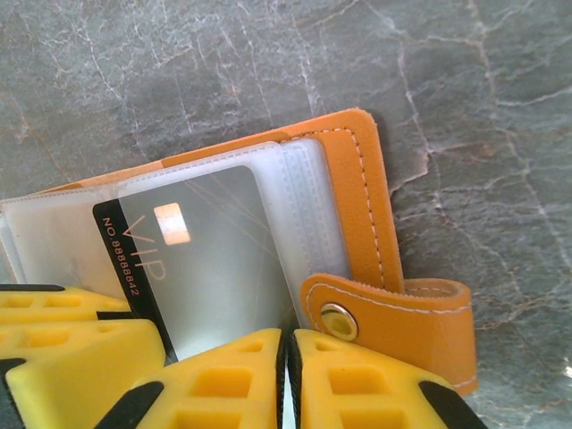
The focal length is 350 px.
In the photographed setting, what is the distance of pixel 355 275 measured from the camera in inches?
3.20

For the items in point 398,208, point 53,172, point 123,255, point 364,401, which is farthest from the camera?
point 53,172

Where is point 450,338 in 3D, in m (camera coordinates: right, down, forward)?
(0.031, 0.025, 0.067)

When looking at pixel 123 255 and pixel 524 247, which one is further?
pixel 123 255

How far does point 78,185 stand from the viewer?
4.65 inches

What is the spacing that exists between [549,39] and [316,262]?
61mm

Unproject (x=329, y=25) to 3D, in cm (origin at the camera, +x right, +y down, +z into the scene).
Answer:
(0.9, -4.0, 7.5)

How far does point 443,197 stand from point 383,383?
0.040 metres

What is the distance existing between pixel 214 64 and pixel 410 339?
3.11 inches

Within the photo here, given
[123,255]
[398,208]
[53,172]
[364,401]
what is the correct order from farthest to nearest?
[53,172], [123,255], [398,208], [364,401]

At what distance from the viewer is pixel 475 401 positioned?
83mm

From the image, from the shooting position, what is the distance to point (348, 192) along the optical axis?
7.7cm

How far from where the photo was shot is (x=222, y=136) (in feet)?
0.307

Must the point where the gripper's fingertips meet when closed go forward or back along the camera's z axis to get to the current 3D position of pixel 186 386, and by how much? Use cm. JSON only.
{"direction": "back", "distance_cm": 3.0}

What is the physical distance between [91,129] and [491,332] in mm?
129

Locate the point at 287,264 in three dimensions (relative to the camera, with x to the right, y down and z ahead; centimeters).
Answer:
(-0.1, 1.3, 8.3)

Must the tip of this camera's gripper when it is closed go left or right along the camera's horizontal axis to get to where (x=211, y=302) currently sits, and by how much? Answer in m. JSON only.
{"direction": "left", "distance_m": 0.022}

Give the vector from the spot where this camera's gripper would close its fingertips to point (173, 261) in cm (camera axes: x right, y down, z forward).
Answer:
(-3.2, -2.2, 0.2)

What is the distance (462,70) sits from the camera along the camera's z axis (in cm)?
6.7

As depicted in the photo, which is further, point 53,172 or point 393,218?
point 53,172

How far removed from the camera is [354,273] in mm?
81

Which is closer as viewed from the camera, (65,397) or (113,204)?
(65,397)

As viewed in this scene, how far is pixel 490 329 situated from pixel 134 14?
0.396 feet

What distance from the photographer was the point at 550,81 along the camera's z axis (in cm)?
6.2

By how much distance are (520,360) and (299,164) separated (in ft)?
0.213

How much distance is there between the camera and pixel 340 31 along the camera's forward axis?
2.94 inches

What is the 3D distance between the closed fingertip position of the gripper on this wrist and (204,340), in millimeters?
26
